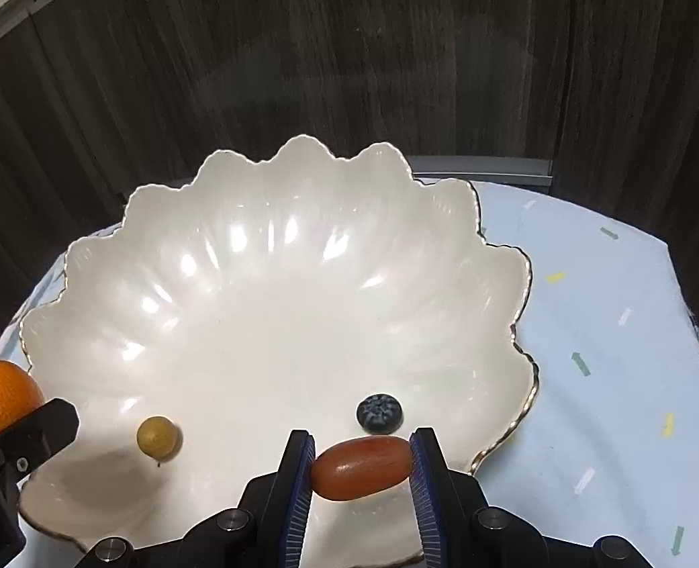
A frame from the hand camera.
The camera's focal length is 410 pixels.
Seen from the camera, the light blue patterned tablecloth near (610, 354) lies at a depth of 0.205 metres.
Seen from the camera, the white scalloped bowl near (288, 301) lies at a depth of 0.263 metres.
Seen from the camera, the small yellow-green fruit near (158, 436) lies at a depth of 0.192 metres.
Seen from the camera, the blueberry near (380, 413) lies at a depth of 0.188 metres.
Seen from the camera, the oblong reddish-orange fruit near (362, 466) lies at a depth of 0.105 metres.
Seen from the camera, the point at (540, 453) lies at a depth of 0.177 metres.
